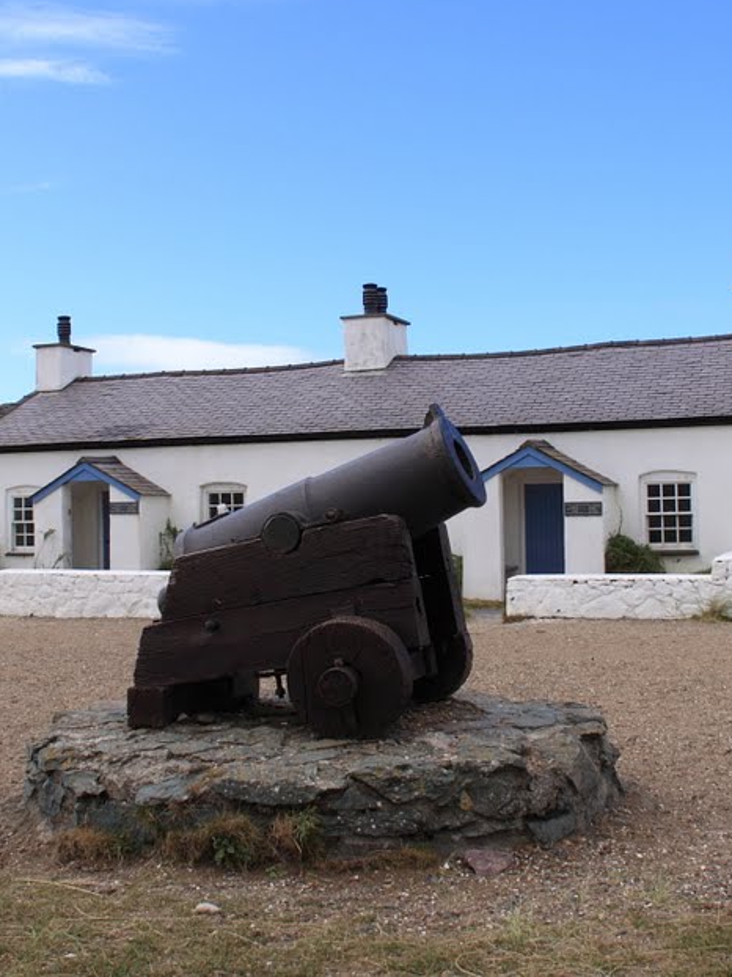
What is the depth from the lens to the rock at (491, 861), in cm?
556.2
